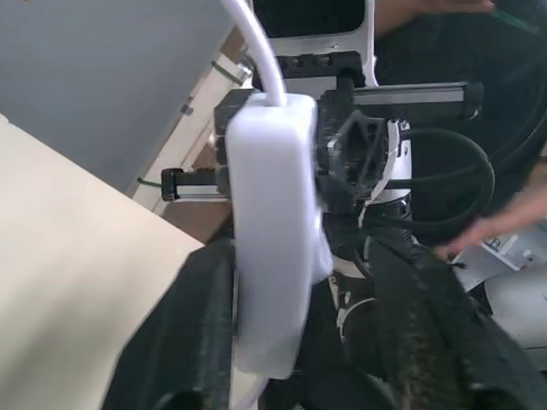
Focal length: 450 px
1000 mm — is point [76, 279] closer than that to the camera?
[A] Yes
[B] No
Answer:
A
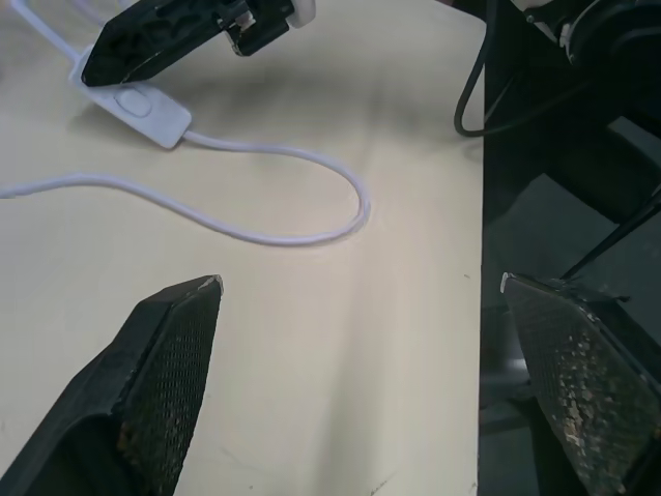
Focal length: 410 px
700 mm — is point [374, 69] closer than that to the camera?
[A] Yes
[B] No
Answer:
A
